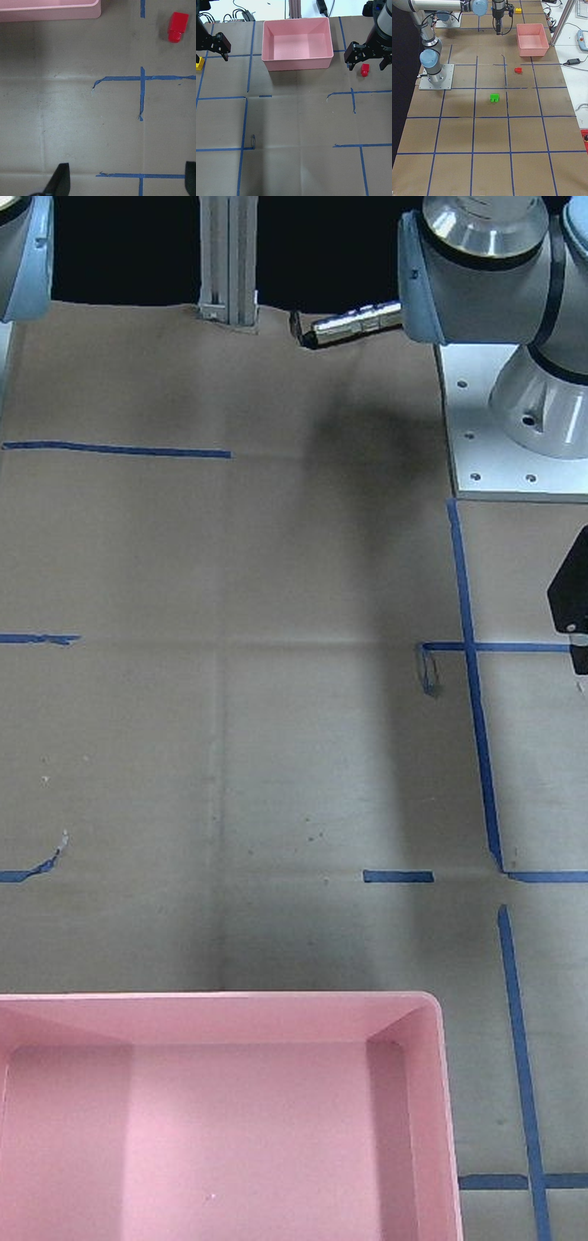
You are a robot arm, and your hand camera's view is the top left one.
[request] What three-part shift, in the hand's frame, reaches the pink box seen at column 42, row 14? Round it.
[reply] Left by 6 in, then up by 8 in, then forward by 10 in.
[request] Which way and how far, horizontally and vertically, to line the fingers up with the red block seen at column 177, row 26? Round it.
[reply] Right by 5 in, then up by 7 in.
